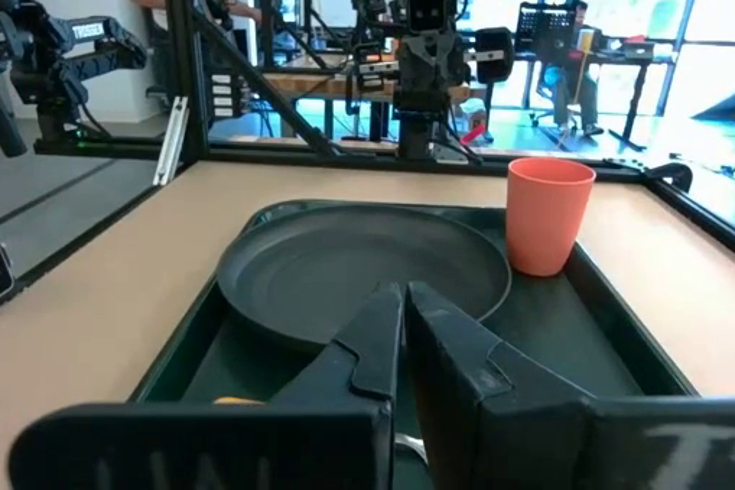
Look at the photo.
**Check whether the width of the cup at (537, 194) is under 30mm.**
No

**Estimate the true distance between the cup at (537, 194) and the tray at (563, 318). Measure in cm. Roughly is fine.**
~12cm

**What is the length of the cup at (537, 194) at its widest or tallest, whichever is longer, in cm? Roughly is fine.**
~12cm

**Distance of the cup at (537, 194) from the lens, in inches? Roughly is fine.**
~17in

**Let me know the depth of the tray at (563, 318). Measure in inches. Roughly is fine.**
~16in

